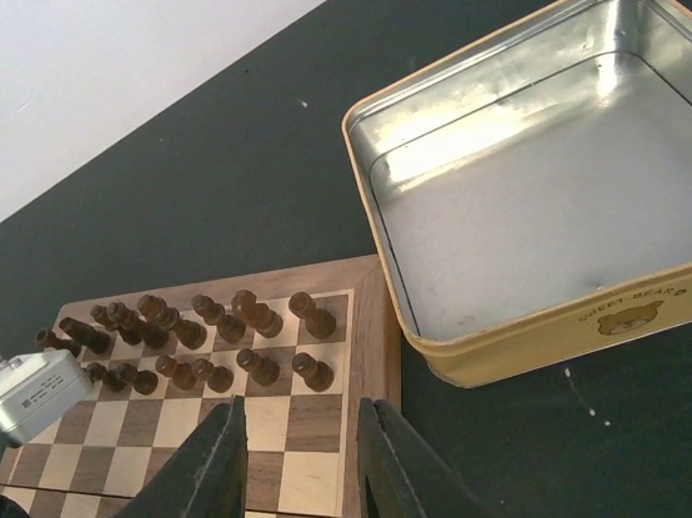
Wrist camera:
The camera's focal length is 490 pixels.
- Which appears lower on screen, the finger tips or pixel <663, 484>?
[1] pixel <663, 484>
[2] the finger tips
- 1
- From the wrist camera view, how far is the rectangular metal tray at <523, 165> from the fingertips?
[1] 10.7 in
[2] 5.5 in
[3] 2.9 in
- 1
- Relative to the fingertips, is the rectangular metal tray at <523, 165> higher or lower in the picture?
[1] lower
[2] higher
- 2
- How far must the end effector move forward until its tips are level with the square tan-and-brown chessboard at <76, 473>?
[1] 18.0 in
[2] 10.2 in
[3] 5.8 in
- 3
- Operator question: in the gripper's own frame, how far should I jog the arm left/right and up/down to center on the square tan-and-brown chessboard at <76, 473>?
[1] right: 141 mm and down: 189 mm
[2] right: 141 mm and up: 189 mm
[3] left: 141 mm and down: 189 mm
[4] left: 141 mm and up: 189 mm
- 3
